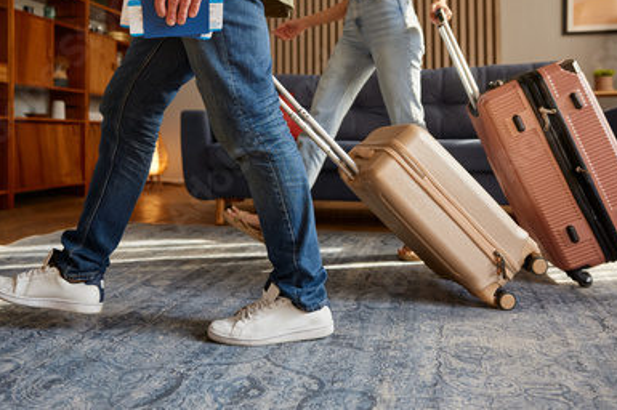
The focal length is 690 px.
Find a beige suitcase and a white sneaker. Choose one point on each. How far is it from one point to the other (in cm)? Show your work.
Beige suitcase: at (431, 207), depth ~ 176.6 cm
White sneaker: at (271, 322), depth ~ 156.9 cm
Offset across the image ~ 47.8 cm
Depth offset = 176.6 - 156.9 = 19.7 cm
Straight-line distance = sqrt(offset across the image**2 + depth offset**2) = sqrt(47.8**2 + 19.7**2) = 51.7 cm
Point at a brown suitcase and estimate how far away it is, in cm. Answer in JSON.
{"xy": [560, 165], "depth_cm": 190.3}
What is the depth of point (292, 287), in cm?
158.8
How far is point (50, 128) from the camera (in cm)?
439.8
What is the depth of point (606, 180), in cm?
189.2
